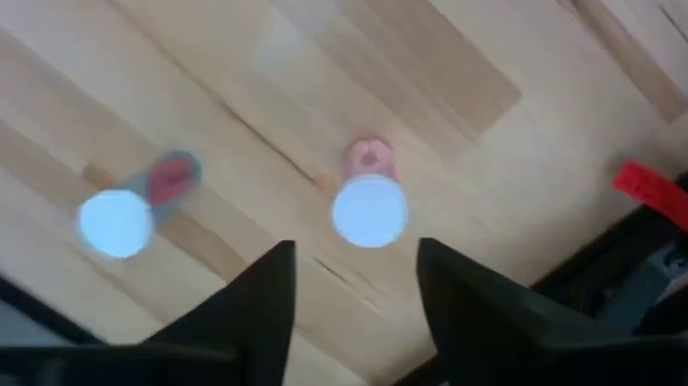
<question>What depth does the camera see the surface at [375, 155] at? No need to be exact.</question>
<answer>roughly 19 cm</answer>
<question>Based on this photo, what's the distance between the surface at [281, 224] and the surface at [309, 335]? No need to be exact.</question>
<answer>roughly 8 cm</answer>
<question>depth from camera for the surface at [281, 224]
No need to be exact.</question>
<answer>roughly 21 cm</answer>
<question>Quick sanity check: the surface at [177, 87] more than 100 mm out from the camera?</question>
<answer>yes</answer>
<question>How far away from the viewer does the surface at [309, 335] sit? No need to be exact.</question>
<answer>roughly 24 cm</answer>
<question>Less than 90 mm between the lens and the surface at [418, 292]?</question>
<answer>no</answer>
